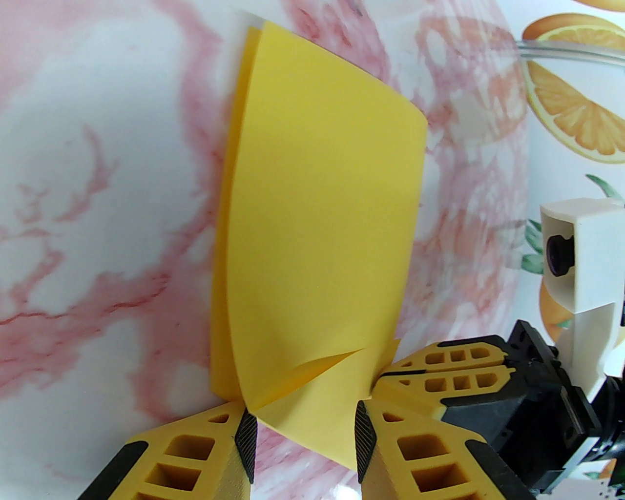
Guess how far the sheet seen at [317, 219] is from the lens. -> 10.0 centimeters, roughly.
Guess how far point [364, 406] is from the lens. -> 8.3 centimeters, roughly.
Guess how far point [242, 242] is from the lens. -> 8.3 centimeters, roughly.
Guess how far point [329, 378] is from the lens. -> 11.6 centimeters, roughly.
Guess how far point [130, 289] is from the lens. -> 6.5 centimeters, roughly.
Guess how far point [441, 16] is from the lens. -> 15.5 centimeters, roughly.
